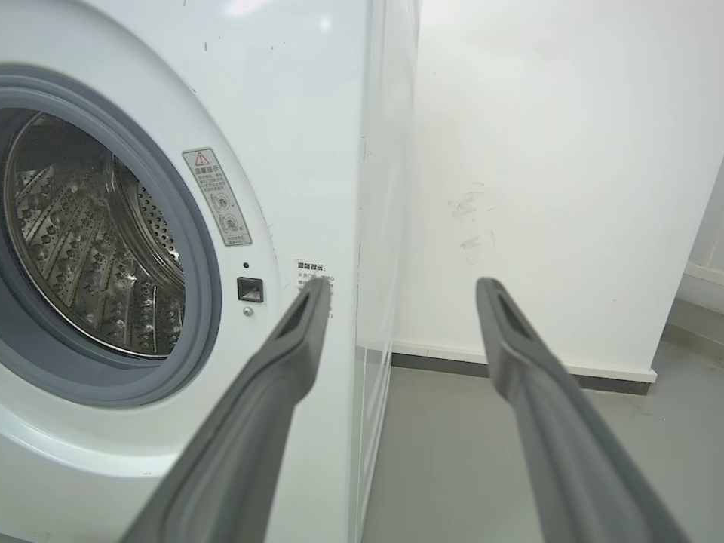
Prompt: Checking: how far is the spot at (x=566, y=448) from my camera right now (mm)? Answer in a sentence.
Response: The spot at (x=566, y=448) lies at roughly 62 millimeters from the camera.

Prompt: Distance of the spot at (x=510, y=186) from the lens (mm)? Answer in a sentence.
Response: In camera coordinates, the spot at (x=510, y=186) has a depth of 840 millimeters.

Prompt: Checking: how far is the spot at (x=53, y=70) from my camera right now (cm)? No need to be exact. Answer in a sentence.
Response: The spot at (x=53, y=70) sits 31 centimeters from the camera.

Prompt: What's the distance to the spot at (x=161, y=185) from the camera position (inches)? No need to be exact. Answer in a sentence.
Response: The spot at (x=161, y=185) appears at a camera distance of 13 inches.

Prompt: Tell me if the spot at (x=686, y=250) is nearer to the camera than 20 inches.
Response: no

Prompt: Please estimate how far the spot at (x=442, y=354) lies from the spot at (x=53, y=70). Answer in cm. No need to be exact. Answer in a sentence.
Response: The distance of the spot at (x=442, y=354) from the spot at (x=53, y=70) is about 93 centimeters.

